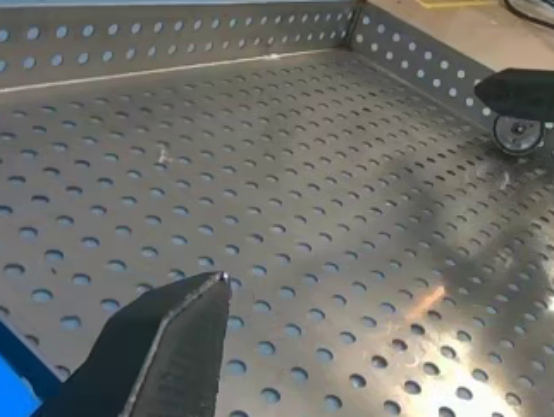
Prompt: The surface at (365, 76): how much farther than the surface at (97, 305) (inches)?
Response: Around 10.4 inches.

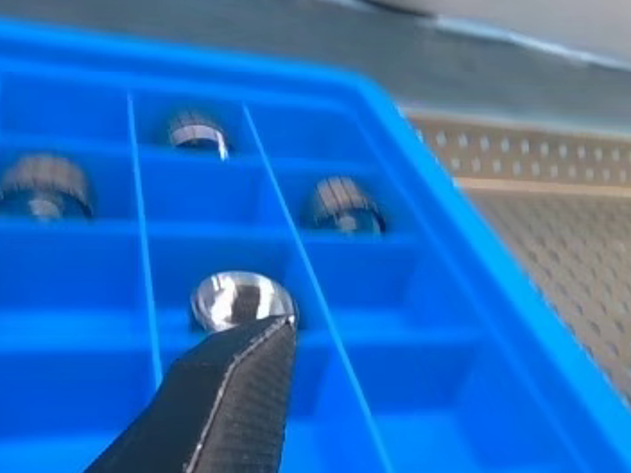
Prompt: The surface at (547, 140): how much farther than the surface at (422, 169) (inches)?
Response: Around 6.2 inches.

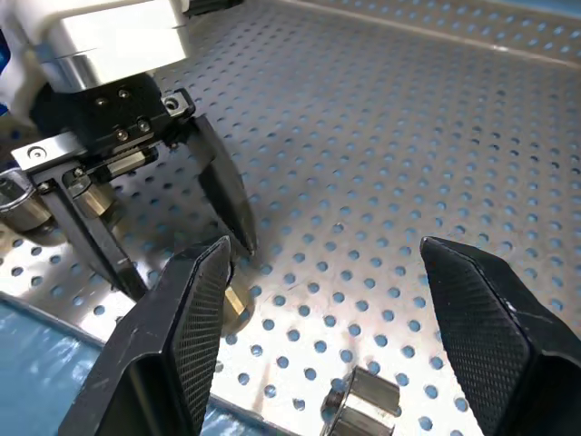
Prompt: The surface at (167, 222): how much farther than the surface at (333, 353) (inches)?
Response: Around 1.8 inches.

